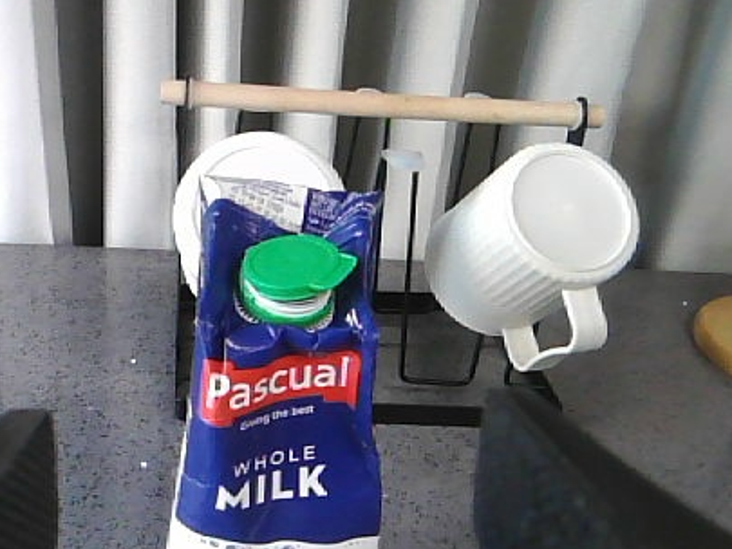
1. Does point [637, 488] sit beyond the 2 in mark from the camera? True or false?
True.
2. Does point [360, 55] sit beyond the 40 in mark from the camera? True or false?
False.
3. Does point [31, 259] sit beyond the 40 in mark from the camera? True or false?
False.
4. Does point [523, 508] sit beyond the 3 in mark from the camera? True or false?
True.
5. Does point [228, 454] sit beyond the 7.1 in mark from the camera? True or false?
True.
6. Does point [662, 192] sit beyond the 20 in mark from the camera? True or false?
True.
